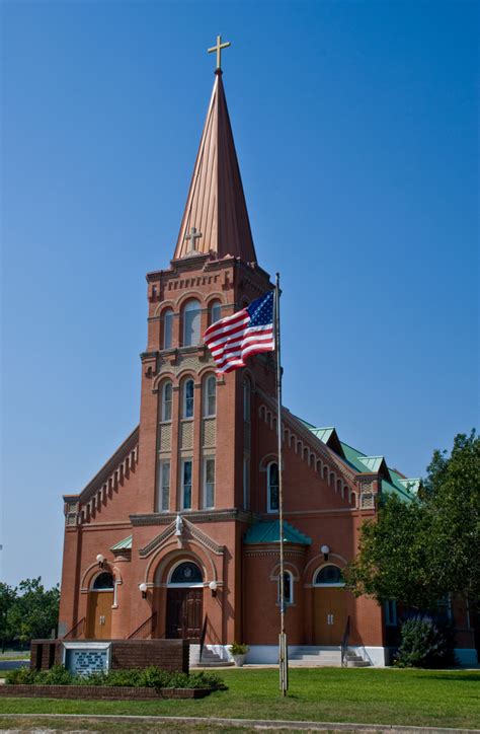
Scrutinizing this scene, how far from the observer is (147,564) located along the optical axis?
36344 millimetres

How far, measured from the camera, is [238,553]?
115 ft

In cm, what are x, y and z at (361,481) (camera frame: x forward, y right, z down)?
(3566, 533, 502)

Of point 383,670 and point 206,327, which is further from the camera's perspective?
point 206,327

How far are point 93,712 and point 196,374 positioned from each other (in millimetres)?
22785

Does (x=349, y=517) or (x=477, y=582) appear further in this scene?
(x=349, y=517)

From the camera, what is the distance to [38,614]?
66938 mm

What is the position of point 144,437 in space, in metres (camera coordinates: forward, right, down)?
(39.03, -4.61, 3.39)

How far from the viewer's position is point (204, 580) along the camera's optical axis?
3525 cm

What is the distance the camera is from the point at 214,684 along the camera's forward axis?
19.8m

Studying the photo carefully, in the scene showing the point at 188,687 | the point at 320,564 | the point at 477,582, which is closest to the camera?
the point at 188,687

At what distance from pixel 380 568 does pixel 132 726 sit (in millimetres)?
15220

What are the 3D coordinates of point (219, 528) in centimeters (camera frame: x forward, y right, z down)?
(3556, -91, 710)

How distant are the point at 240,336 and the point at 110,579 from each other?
19.5 meters

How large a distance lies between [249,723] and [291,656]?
1987 centimetres

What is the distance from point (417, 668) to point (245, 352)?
15308mm

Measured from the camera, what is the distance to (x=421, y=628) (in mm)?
31703

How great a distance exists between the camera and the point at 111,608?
126 ft

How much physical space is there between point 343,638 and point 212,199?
22485mm

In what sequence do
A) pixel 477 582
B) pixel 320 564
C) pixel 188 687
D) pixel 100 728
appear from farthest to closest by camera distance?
pixel 320 564
pixel 477 582
pixel 188 687
pixel 100 728

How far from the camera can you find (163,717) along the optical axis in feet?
51.7

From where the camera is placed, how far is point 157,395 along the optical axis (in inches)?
1551

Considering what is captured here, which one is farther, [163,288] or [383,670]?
[163,288]
